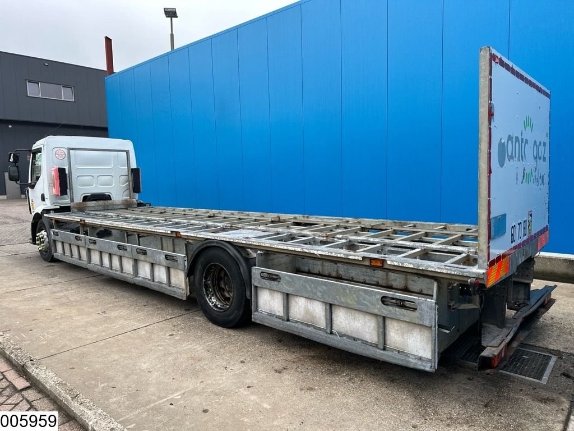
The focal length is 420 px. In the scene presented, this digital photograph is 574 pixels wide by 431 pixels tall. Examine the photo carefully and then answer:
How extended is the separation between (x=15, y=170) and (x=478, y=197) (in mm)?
9256

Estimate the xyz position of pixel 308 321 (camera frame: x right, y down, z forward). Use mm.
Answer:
(199, 1002, 3975)

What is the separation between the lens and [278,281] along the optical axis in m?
4.16

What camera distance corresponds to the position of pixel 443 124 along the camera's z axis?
284 inches

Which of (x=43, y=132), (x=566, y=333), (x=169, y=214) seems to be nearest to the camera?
(x=566, y=333)

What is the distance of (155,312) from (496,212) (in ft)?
14.2

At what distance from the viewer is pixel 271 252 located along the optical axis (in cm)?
440

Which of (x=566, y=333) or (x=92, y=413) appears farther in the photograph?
(x=566, y=333)

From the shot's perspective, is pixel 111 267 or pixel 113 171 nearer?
pixel 111 267

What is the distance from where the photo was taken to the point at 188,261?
5.24 meters

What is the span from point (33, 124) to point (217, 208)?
24.7 meters

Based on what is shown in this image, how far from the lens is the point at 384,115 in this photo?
25.9ft

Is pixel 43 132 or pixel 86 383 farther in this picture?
pixel 43 132

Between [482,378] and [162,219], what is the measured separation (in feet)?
16.1

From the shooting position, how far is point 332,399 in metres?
3.29

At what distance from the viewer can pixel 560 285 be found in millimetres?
6270

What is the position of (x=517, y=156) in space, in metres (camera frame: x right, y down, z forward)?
(1.85, -0.47, 3.38)

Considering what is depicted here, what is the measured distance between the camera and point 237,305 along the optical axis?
183 inches

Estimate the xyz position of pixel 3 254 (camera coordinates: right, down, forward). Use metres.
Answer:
(-6.93, 0.95, 10.25)

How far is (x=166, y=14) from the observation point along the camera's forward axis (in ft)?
72.4

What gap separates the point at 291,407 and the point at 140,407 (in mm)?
1179

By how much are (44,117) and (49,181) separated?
81.3 feet

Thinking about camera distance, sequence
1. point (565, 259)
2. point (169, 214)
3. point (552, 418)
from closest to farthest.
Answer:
point (552, 418) → point (565, 259) → point (169, 214)
